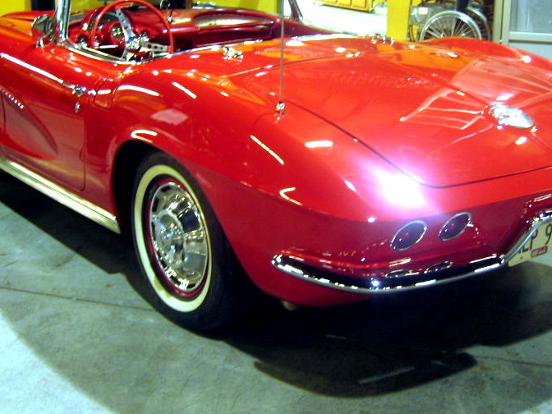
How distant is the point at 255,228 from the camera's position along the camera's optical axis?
7.76 feet

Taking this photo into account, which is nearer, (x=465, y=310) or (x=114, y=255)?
(x=465, y=310)

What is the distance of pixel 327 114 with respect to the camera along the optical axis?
8.14 ft

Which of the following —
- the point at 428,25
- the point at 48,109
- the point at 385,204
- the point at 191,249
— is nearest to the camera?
the point at 385,204

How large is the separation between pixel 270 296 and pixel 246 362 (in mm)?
217

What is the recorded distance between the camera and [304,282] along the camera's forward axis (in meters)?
2.33

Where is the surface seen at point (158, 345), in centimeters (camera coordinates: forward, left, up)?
(275, 38, -44)

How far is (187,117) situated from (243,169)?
0.34 metres

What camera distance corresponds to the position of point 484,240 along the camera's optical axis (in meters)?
2.33

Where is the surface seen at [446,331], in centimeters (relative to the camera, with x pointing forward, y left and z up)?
(282, -56, -41)

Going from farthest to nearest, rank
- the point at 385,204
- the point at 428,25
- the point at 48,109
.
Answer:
the point at 428,25, the point at 48,109, the point at 385,204

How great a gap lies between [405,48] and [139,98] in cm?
115

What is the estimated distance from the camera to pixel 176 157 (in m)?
2.59

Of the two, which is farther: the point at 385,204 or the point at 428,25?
the point at 428,25

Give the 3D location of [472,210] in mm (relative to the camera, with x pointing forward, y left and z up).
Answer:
(2250, -519, -9)

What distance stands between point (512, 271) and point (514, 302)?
0.30 metres

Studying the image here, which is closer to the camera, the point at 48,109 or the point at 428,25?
the point at 48,109

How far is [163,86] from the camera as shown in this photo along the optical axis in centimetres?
275

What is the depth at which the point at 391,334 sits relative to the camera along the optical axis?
280 cm

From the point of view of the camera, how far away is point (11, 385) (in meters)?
2.51

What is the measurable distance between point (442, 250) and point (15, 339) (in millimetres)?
1428

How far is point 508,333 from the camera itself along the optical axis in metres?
2.81

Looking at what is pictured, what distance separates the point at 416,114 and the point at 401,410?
86 centimetres
